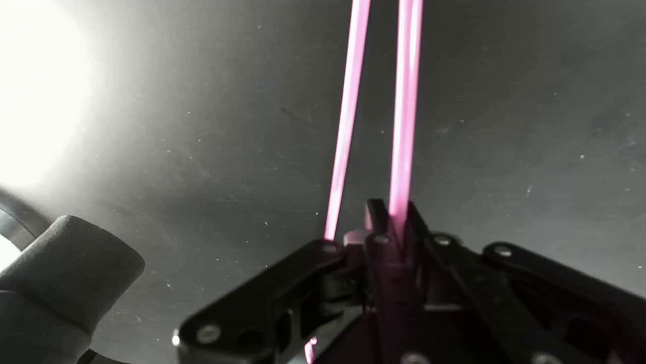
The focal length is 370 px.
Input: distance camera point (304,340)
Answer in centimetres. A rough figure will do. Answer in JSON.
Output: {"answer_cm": 11}
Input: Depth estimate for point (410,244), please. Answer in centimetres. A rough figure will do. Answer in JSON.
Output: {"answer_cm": 14}
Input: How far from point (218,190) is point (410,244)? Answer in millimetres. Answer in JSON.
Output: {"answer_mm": 164}
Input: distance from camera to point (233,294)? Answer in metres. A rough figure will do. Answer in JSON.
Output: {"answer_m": 0.10}
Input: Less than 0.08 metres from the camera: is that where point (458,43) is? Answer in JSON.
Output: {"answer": false}
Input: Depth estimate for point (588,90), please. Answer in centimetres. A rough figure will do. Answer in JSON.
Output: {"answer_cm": 16}
